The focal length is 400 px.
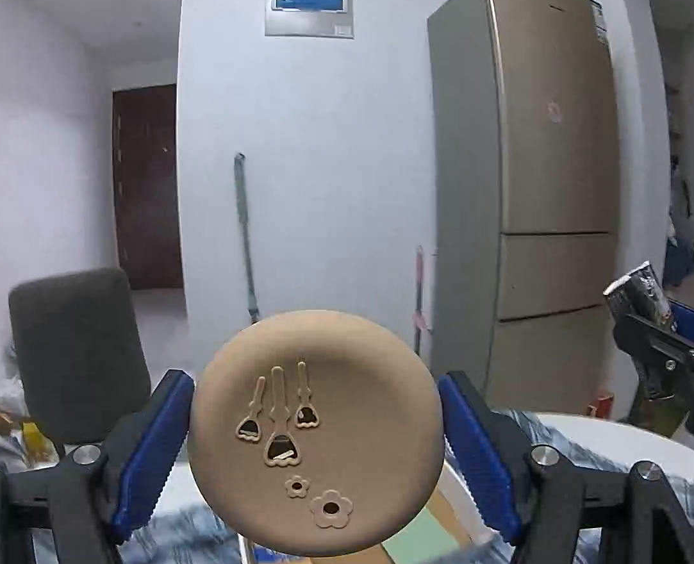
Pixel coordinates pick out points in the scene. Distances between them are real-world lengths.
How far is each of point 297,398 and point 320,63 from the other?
1.433 m

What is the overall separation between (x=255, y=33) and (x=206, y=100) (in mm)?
310

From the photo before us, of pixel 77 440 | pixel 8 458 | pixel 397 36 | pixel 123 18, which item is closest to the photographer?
pixel 8 458

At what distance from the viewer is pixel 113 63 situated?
312.1 cm

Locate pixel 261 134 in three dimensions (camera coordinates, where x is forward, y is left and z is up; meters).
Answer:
(1.296, 0.295, 0.520)

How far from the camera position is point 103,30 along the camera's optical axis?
2.284 meters

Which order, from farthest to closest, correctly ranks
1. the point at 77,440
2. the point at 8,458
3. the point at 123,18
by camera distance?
1. the point at 123,18
2. the point at 77,440
3. the point at 8,458

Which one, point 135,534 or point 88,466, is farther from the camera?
point 135,534

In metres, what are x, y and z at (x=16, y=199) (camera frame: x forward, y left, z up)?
(1.783, 2.054, 0.509)

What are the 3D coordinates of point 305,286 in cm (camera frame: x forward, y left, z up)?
(145.5, 15.1, -1.6)

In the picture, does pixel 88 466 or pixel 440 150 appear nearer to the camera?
pixel 88 466

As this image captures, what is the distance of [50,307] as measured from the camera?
0.768 metres

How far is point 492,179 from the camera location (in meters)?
1.063

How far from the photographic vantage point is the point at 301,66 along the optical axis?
126.4 cm

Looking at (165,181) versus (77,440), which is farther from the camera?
(165,181)

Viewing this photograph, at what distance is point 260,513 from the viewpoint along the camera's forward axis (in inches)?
3.88

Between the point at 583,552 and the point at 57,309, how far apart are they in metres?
1.111

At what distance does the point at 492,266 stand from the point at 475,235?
0.448 feet

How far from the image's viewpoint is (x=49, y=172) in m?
2.185

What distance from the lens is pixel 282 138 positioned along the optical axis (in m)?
1.315

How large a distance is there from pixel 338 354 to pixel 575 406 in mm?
1532

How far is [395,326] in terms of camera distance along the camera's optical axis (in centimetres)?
157.5

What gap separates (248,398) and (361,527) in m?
0.051
